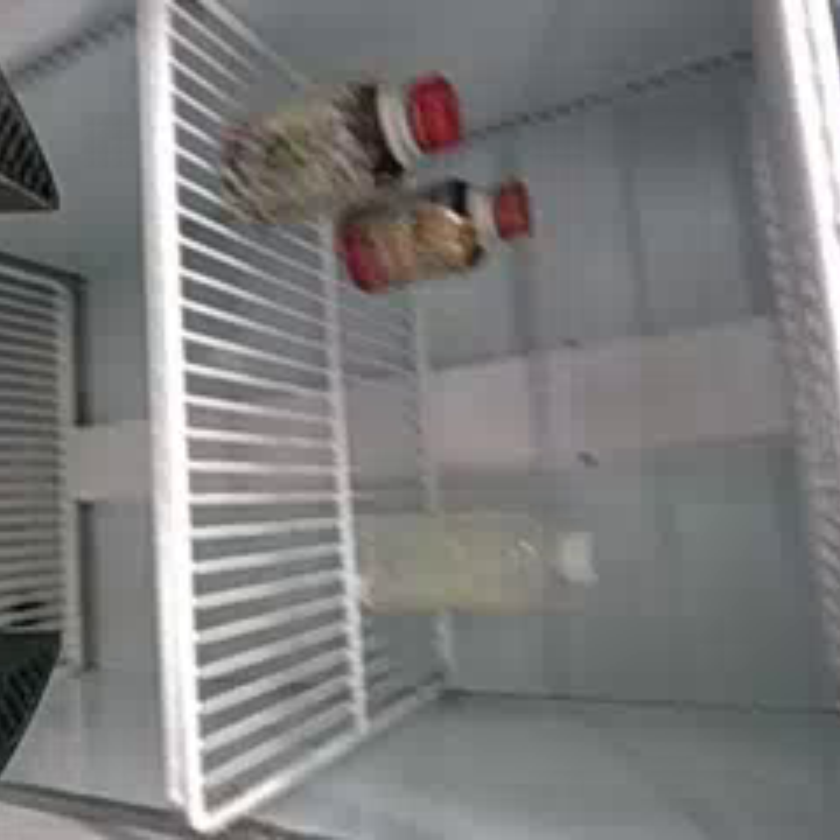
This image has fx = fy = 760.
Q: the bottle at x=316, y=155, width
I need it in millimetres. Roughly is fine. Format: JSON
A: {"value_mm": 57}
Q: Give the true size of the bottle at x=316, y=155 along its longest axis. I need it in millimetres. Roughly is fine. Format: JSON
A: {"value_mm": 132}
